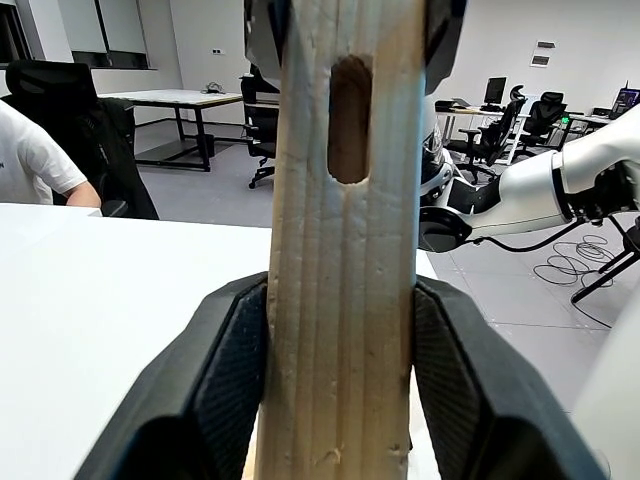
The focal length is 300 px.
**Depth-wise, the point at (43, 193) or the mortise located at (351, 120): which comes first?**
mortise located at (351, 120)

